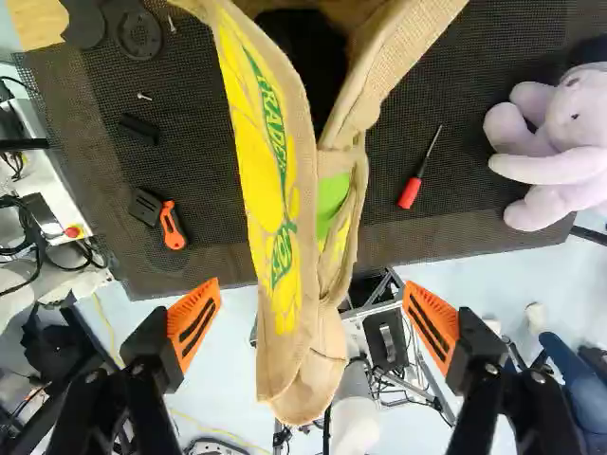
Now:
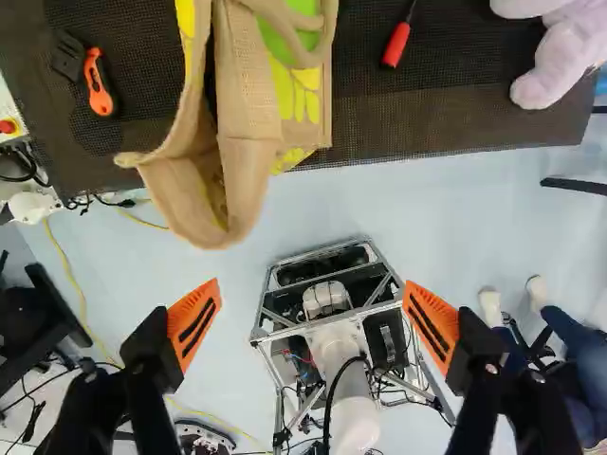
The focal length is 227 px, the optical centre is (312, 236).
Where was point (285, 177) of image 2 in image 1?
hidden
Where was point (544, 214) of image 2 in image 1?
[541, 250]
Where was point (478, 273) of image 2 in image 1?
[479, 303]
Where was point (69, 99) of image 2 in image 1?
[145, 234]
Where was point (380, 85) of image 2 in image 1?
[396, 216]
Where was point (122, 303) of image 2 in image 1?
hidden
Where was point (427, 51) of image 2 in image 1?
[434, 191]
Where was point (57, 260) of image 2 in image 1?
[90, 301]
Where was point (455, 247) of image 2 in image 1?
[458, 281]
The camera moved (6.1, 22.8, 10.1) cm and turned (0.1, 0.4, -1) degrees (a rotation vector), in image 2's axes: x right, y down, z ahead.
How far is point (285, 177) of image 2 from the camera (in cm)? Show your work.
Match in image 1: hidden, so can't triangulate
Estimated depth ≈ 107.8 cm
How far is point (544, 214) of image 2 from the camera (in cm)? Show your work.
Match in image 1: (541, 250)
Lens distortion: small
Without the rotation = (541, 250) rotated by (-0.1, -0.4, 1) degrees = (538, 254)
Shift in y = 254 - 214 = 40 px
Pixels from centre = 254 - 236 = 18 px
Depth = (focal length × move down - pixels from centre × move ahead) / shift = (227 × 22.8 - 18 × 10.1) / 40 = (5175.6 - 181.8) / 40 = 4993.8 / 40 = 124.8 cm
